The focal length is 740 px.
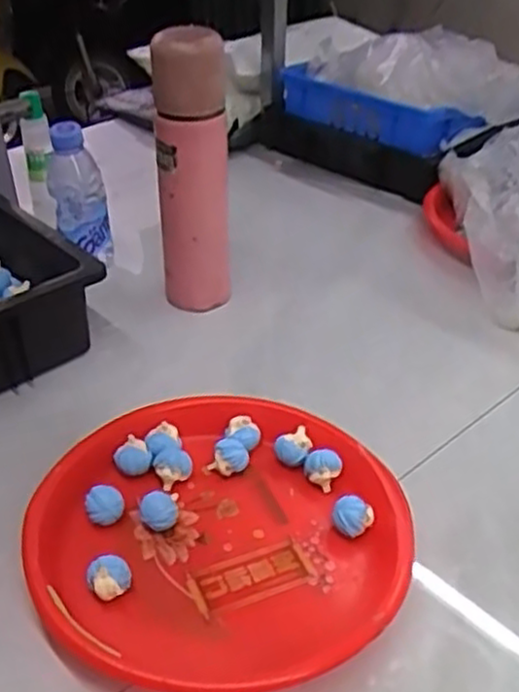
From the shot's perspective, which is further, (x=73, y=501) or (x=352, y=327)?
(x=352, y=327)

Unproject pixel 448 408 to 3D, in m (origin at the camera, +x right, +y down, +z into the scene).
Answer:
(0.161, 0.054, 0.636)

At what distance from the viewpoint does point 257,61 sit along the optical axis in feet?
3.478

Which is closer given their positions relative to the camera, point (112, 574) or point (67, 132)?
point (112, 574)

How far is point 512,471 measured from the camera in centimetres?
58.3

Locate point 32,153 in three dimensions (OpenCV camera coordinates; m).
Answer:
(-0.269, -0.227, 0.889)

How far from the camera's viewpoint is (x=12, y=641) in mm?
447

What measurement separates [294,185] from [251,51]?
21.4 cm

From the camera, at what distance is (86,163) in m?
0.766

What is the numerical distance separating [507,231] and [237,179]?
378mm

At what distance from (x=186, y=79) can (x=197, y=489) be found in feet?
1.093

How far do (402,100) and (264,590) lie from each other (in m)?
0.687

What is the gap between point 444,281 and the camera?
2.604 ft

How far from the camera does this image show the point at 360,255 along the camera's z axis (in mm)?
834

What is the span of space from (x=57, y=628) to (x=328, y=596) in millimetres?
173

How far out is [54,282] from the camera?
0.616m

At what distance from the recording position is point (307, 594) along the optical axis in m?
0.477

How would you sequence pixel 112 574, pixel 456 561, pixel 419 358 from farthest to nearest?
pixel 419 358, pixel 456 561, pixel 112 574

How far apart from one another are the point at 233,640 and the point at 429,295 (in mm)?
444

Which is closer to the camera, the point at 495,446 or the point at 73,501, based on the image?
the point at 73,501

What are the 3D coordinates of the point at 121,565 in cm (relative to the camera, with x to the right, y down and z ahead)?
(-9.0, 14.3, 47.0)

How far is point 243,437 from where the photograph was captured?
57.5 centimetres

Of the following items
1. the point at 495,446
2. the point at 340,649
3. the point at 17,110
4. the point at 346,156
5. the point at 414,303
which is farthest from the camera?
the point at 346,156
